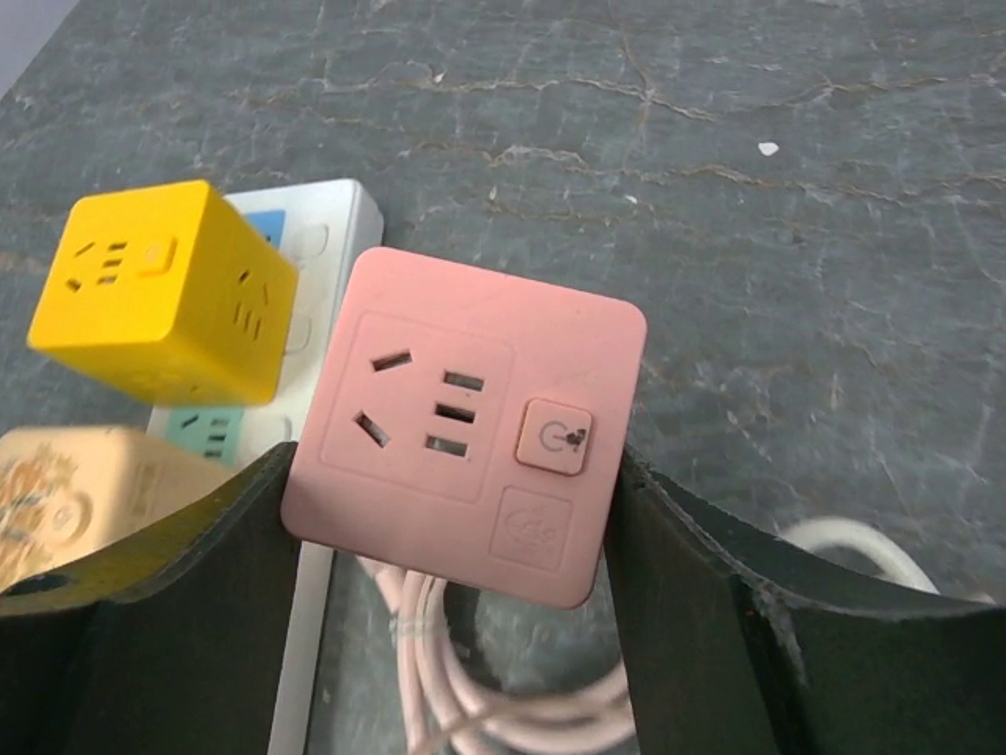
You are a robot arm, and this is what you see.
Operator: Width of the pink plug seen at (451,478) please. Use m. A rough figure will do. Tell me briefly.
Robot: About 0.06 metres across.
Operator: How much is the distance from the yellow cube plug seen at (165,305) to the pink plug seen at (451,478)? Use m. A rough figure will do. Answer in a sentence.
Robot: I'd say 0.13 metres.
Operator: Please report the distance between the lens and the white power strip seen at (323,220). Use m. A rough figure will do. Tell me briefly.
Robot: 0.28 metres or so.
Operator: What distance separates the white power strip seen at (323,220) from the beige cube adapter seen at (82,483)? Use m. A rough figure will do. Tell me briefly.
Robot: Looks like 0.14 metres.
